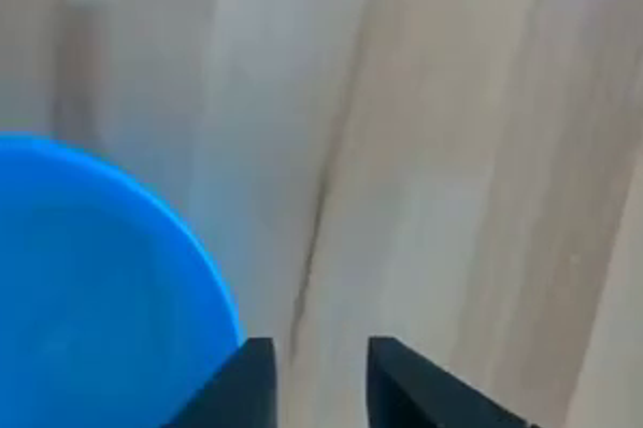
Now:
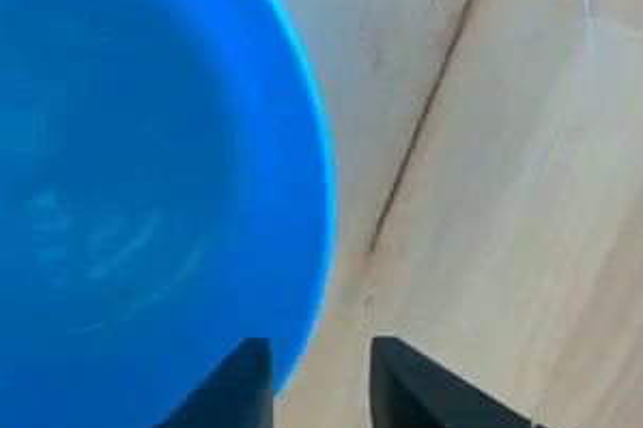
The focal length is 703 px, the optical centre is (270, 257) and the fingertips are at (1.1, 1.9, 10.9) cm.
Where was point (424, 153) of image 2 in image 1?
[316, 282]
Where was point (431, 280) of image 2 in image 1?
[339, 363]
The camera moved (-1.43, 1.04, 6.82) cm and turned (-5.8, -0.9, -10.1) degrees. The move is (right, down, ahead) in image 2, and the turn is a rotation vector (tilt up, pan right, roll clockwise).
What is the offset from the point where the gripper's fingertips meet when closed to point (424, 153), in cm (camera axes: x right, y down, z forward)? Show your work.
In image 1: (316, 282)
Lens distortion: small
Corrected for the turn = (316, 282) rotated by (5.8, 0.9, 10.1) degrees = (328, 220)
Shift in x = 328 − 424 = -96 px
Pixels from centre = 328 − 270 = 58 px
Depth = (focal length × move right − pixels from centre × move ahead) ÷ shift = (703 × (-1.43) − 58 × 6.82) ÷ (-96) = (-1005.29 − 395.56) ÷ (-96) = -1400.85 ÷ (-96) = 14.6 cm
Right of the camera = (x − centre x) × depth ÷ focal length = (424 − 270) × 14.6 ÷ 703 = 3.2 cm
Down from the camera = (y − centre y) × depth ÷ focal length = (153 − 257) × 14.6 ÷ 703 = -2.2 cm
Offset = (right, down, depth) − fingertips = (3.2, -2.2, 14.6) − (1.1, 1.9, 10.9) = (2.1, -4.1, 3.7) cm
Between the fingers? no
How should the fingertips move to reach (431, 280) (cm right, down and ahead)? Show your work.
In image 1: (339, 363)
Lens distortion: small
Corrected for the turn = (339, 363) rotated by (5.8, 0.9, 10.1) degrees = (336, 303)
Shift in x = 336 − 431 = -95 px
Pixels from centre = 336 − 270 = 66 px
Depth = (focal length × move right − pixels from centre × move ahead) ÷ shift = (703 × (-1.43) − 66 × 6.82) ÷ (-95) = (-1005.29 − 450.12) ÷ (-95) = -1455.41 ÷ (-95) = 15.3 cm
Right of the camera = (x − centre x) × depth ÷ focal length = (431 − 270) × 15.3 ÷ 703 = 3.5 cm
Down from the camera = (y − centre y) × depth ÷ focal length = (280 − 257) × 15.3 ÷ 703 = 0.5 cm
Offset = (right, down, depth) − fingertips = (3.5, 0.5, 15.3) − (1.1, 1.9, 10.9) = (2.4, -1.4, 4.4) cm
Between the fingers? no
